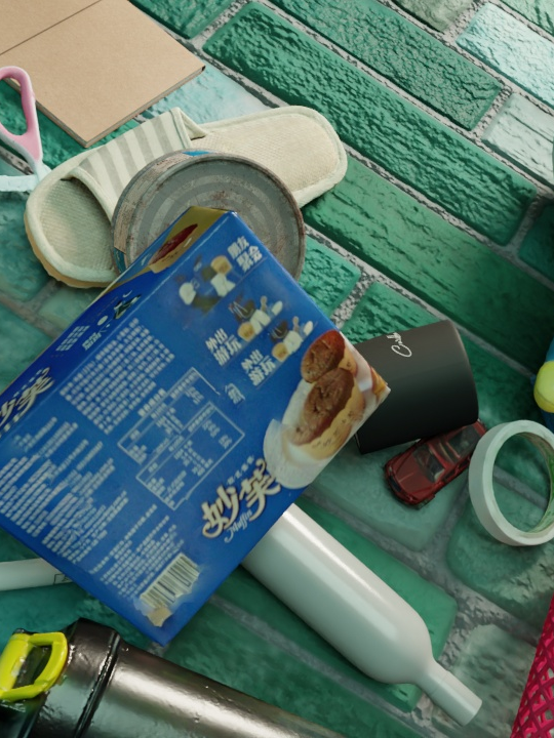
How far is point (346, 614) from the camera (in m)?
0.587
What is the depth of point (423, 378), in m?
0.653
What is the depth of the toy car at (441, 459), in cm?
70.2
